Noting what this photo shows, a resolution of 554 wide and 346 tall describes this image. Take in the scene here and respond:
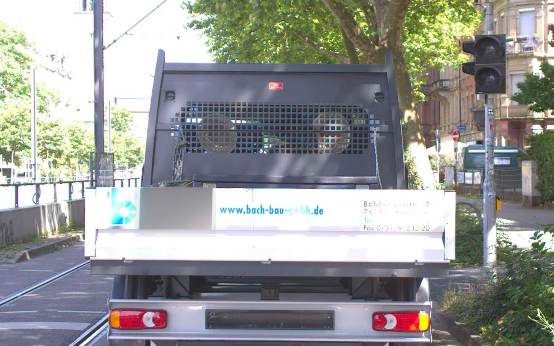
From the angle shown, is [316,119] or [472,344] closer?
[316,119]

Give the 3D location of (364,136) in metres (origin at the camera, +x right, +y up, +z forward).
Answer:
(0.65, 0.27, 9.25)

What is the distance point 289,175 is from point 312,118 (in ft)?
1.51

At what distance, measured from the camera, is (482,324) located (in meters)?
10.9

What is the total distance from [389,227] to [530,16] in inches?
2924

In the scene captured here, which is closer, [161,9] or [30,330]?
[30,330]

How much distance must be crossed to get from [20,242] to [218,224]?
51.2 ft

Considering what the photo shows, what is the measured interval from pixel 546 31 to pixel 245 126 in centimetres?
7143

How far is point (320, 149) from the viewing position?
9.28 meters

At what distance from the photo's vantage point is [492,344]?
10046mm

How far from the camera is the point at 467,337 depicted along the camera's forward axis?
11.1 metres

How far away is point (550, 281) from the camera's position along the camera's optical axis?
10.3 meters

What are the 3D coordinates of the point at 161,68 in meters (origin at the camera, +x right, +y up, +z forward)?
(-0.86, 0.77, 9.28)

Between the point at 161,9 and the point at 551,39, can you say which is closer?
the point at 161,9

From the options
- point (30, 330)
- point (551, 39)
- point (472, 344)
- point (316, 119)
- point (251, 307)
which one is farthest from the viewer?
point (551, 39)

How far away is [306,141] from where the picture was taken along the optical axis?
9.19 meters

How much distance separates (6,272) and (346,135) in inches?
394

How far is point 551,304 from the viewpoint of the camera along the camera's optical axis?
9821 mm

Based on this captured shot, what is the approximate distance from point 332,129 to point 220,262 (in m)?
2.62

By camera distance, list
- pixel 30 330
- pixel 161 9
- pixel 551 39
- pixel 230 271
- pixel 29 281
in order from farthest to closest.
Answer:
pixel 551 39
pixel 161 9
pixel 29 281
pixel 30 330
pixel 230 271

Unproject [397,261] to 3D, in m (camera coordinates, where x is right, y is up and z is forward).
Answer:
(0.65, -0.48, 6.77)

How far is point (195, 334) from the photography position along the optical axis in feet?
23.8

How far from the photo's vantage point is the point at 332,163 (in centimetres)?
921
